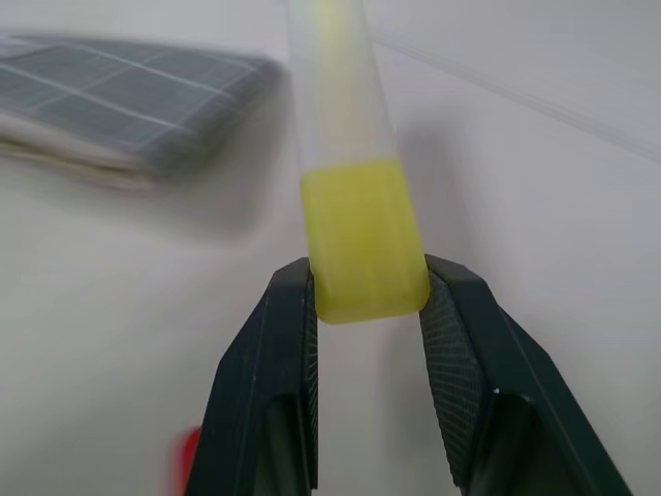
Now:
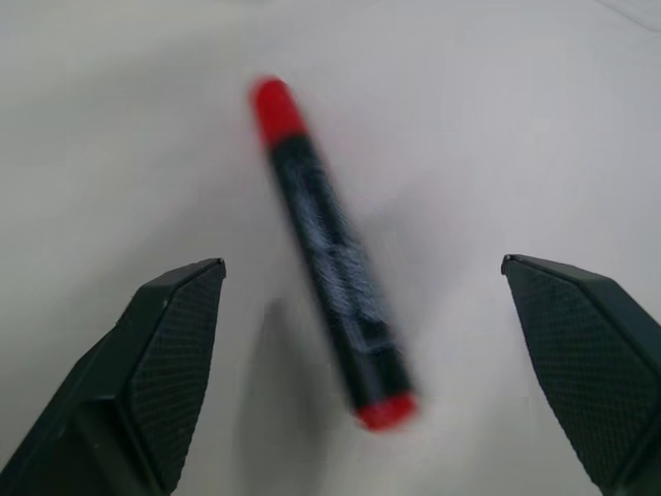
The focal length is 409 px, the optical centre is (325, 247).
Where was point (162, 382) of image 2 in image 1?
on the gripper
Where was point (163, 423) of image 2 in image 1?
on the gripper
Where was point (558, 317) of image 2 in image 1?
on the gripper
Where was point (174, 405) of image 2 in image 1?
on the gripper
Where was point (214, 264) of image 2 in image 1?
on the gripper
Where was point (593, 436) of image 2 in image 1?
on the gripper
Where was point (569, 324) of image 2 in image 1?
on the gripper
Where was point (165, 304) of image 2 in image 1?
on the gripper
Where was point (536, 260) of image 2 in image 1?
on the gripper
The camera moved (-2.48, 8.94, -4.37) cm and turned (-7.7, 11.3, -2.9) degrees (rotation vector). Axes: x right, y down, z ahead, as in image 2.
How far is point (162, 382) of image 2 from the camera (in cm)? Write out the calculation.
Match in image 1: it moves with the camera, so can't triangulate
Estimated depth ≈ 6.6 cm
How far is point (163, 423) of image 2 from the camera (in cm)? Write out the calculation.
Match in image 1: it moves with the camera, so can't triangulate
Estimated depth ≈ 6.5 cm
